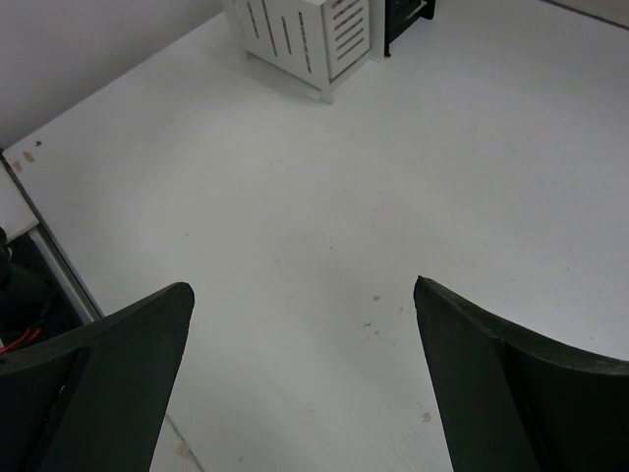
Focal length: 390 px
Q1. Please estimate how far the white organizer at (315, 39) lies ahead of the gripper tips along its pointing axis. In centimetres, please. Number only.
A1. 36.4

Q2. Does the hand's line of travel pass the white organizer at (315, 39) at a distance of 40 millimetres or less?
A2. no

